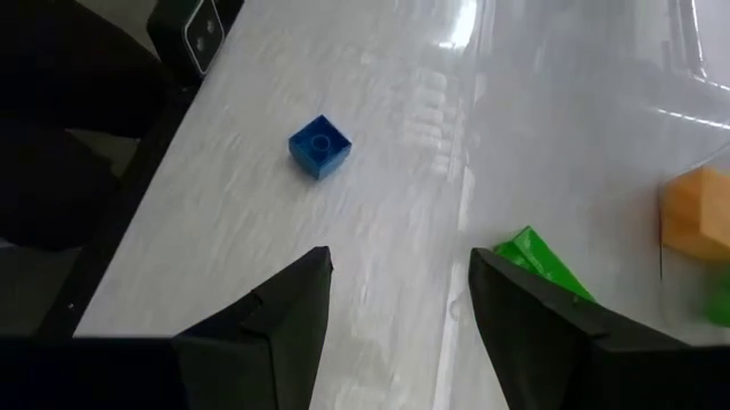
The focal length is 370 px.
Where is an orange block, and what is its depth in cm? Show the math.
Location: (696, 201)
Edges: (695, 170), (695, 256)
Size in the image = 256 - 170 = 86 px
Actual size ≈ 7.1 cm
Depth = focal length * actual size / size in the image = 370 * 7.1 / 86 = 30.5 cm
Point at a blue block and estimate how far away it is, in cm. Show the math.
Location: (321, 146)
Edges: (301, 130), (337, 165)
Size in the image = sqrt((337 - 301)^2 + (165 - 130)^2) = 50 px
Actual size ≈ 3.5 cm
Depth = focal length * actual size / size in the image = 370 * 3.5 / 50 = 25.9 cm
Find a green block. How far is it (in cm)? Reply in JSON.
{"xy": [526, 249], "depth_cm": 24.9}
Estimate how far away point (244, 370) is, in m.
0.049
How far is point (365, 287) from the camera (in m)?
0.255
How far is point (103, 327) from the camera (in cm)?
22.1
